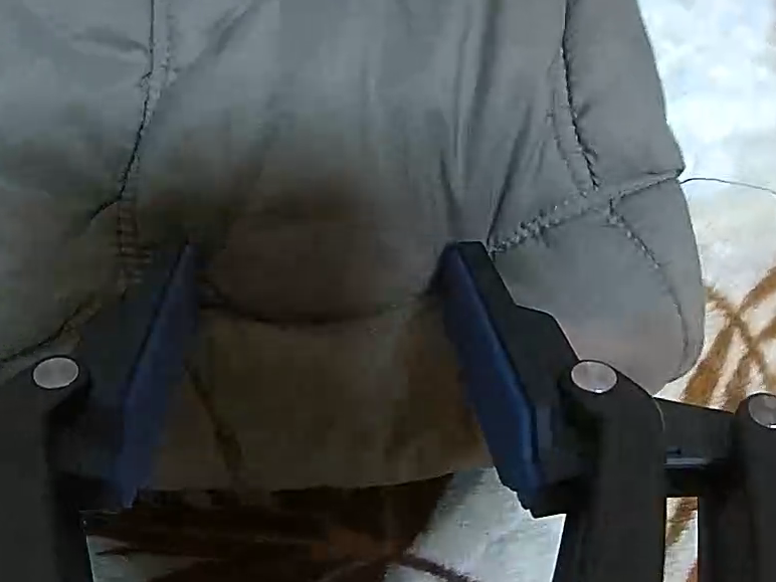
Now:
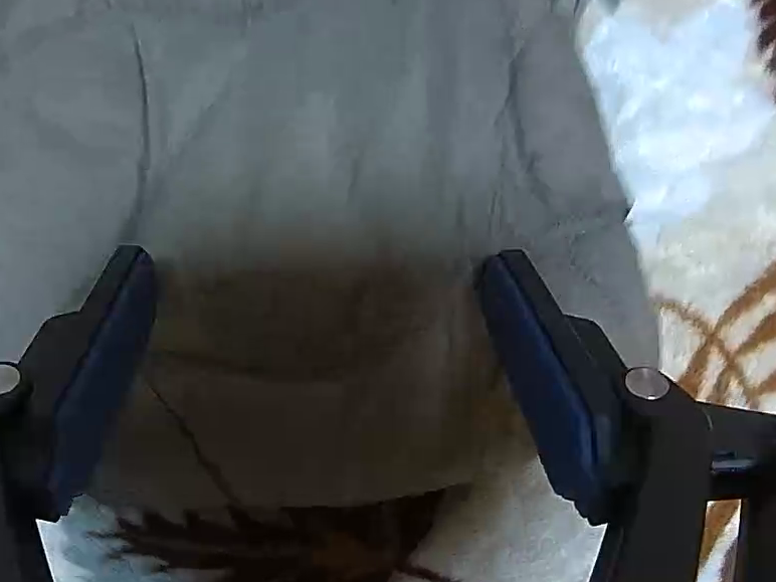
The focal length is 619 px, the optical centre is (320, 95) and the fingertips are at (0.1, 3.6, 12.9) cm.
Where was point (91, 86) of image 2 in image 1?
out of view
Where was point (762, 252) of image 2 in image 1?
out of view
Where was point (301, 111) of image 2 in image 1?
[340, 23]
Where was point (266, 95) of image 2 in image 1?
[293, 4]
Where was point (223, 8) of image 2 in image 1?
out of view
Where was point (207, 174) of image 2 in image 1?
[219, 90]
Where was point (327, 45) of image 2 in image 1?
out of view
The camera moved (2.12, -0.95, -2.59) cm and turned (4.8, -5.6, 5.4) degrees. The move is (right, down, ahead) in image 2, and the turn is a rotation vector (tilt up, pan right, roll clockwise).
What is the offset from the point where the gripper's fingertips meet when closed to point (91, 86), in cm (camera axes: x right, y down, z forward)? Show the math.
Same point in image 1: out of view, so can't triangulate
Depth by eye: about 15.8 cm
Right of the camera: about -6.1 cm
Down from the camera: about -0.2 cm
Offset = (right, down, depth) - fingertips = (-6.1, -0.2, 15.8) - (0.1, 3.6, 12.9) = (-6.2, -3.8, 2.9) cm
Between the fingers? no
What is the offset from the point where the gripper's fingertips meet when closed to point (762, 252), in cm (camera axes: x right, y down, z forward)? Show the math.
Same point in image 1: out of view, so can't triangulate
Depth by eye: about 15.8 cm
Right of the camera: about 14.3 cm
Down from the camera: about 5.1 cm
Offset = (right, down, depth) - fingertips = (14.3, 5.1, 15.8) - (0.1, 3.6, 12.9) = (14.2, 1.5, 2.9) cm
Between the fingers? no
